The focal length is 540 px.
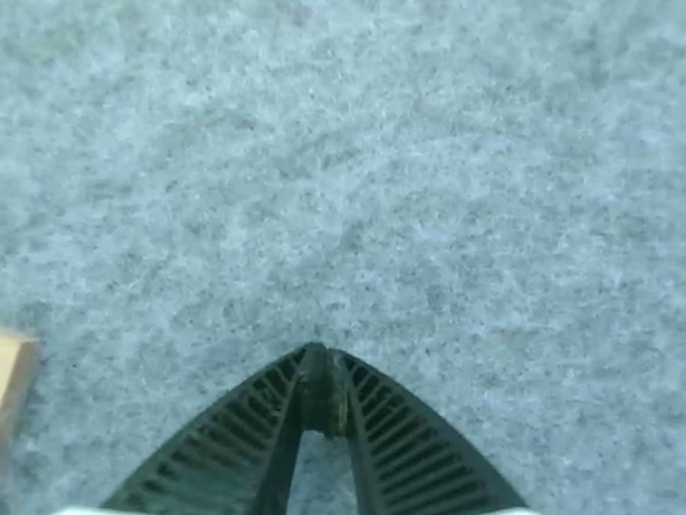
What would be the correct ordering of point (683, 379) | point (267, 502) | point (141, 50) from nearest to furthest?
point (267, 502) → point (683, 379) → point (141, 50)

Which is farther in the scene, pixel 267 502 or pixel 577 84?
pixel 577 84

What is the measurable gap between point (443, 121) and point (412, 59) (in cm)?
1.8

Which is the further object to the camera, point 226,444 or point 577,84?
point 577,84

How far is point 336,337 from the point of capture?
12.8 cm

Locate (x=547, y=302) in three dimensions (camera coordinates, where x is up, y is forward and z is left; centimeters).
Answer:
(-1.1, 12.6, -4.8)

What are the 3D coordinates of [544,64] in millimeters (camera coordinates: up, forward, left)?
(48, 134, -51)

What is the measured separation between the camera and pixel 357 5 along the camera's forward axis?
140 millimetres

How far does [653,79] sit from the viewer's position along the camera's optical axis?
0.132 m

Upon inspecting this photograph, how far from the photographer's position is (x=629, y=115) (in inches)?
5.15

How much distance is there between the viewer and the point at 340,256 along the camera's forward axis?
13.0 centimetres

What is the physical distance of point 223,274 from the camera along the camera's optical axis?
13.1cm

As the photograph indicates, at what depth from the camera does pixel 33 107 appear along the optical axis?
0.142m

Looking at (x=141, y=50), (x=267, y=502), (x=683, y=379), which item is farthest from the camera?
(x=141, y=50)

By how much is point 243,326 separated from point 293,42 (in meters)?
0.074

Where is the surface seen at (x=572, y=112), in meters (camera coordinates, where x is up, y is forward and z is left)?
(0.036, 0.132, -0.057)

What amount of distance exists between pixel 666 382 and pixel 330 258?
0.273 ft

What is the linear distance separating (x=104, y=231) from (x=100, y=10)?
0.196 ft

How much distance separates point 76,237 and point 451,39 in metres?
0.107

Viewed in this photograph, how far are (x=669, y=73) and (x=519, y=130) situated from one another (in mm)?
40

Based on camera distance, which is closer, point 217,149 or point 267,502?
point 267,502

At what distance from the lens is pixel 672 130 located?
12.9 cm

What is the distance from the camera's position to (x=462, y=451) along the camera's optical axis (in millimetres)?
90
